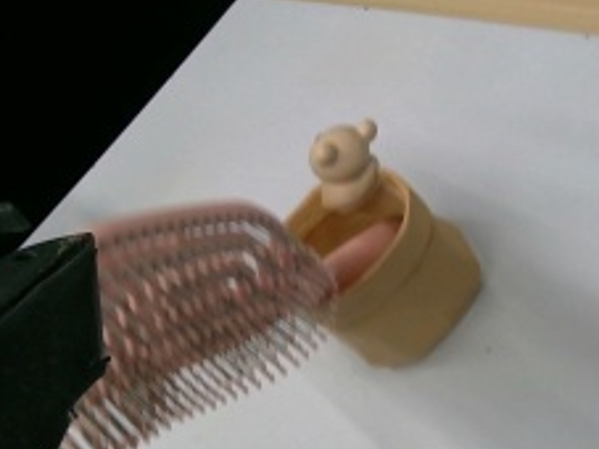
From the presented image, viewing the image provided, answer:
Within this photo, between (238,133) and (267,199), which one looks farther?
(238,133)

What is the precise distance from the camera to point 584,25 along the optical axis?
1.224 feet

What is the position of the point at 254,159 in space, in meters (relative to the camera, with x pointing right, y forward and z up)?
(-0.035, 0.454, 0.051)

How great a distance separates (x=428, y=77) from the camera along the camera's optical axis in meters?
0.40

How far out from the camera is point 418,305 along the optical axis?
0.26 metres

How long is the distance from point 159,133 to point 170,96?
5.3 cm

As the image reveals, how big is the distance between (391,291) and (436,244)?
0.102 feet

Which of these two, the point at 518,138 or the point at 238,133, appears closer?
the point at 518,138

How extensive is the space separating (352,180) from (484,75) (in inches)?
6.42

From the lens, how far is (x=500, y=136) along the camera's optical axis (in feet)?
1.10

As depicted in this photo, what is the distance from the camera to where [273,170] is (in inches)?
17.07

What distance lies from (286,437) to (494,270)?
14.0 centimetres

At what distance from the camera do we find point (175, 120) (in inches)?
22.00

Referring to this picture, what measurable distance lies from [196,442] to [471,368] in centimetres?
16.7

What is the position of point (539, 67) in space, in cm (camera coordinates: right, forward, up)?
(14.9, 34.5, 9.7)

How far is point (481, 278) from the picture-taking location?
0.935 ft

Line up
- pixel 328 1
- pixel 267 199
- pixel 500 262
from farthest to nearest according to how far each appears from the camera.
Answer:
pixel 328 1
pixel 267 199
pixel 500 262

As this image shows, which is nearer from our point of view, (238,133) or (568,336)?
(568,336)

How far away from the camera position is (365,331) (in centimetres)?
25.9

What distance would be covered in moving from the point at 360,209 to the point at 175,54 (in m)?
1.03

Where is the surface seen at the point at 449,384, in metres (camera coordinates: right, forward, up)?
(0.072, 0.273, -0.076)

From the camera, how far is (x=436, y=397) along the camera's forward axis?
0.896ft

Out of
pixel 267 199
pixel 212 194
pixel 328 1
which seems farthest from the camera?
pixel 328 1
